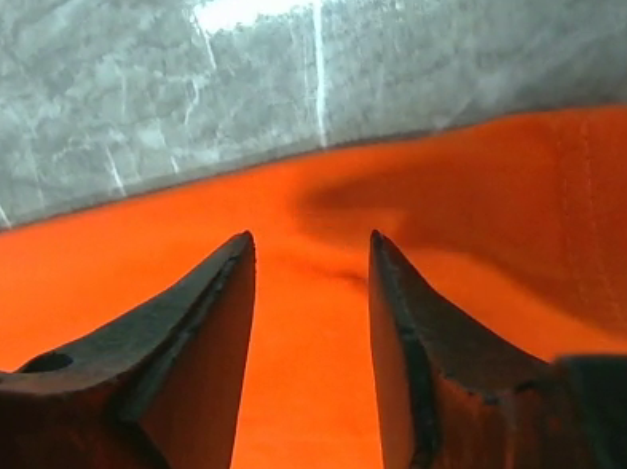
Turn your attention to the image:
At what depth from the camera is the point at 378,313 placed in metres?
0.13

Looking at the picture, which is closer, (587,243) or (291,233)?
(587,243)

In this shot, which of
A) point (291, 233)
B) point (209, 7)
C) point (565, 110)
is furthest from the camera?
point (291, 233)

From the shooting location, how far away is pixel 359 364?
19.0 cm

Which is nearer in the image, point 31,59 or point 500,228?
point 500,228

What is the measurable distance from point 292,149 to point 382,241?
40mm

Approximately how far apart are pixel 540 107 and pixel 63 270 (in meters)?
0.17

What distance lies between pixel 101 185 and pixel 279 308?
0.07 metres

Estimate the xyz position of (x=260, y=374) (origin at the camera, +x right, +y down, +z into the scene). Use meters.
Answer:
(-0.017, 0.044, 0.206)

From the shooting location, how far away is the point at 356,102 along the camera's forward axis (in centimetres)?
14.9

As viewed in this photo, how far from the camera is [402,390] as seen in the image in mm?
84

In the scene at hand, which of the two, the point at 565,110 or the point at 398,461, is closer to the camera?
the point at 398,461

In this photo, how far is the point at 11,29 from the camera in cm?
18.7

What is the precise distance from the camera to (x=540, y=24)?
0.12m

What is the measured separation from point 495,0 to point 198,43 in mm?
77

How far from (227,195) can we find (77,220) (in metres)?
0.07

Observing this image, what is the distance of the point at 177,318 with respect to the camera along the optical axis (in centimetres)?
9.6

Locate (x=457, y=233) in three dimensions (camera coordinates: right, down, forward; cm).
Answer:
(3.5, 0.0, 15.2)

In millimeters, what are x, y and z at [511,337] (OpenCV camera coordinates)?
(50, 26, 159)

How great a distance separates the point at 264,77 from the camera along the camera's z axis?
0.16 meters

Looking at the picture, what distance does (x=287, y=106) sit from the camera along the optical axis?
0.517ft

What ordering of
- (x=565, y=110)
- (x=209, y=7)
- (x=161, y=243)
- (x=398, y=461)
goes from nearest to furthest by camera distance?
1. (x=398, y=461)
2. (x=565, y=110)
3. (x=209, y=7)
4. (x=161, y=243)

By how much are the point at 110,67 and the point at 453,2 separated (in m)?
0.10
